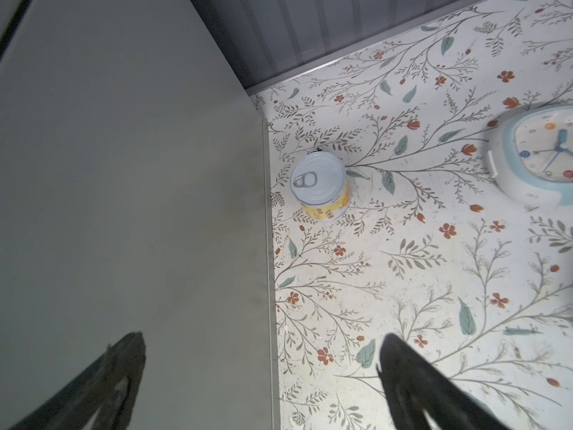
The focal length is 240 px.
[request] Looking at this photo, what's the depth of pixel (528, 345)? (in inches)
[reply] Approximately 10.3 in.
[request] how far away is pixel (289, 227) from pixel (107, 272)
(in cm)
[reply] Estimated: 27.7 cm.
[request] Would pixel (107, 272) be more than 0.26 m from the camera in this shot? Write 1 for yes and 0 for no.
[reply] 0
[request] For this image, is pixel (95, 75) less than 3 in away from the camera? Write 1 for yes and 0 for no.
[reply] 0
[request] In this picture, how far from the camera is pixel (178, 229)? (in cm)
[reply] Roughly 19.1 cm from the viewpoint.
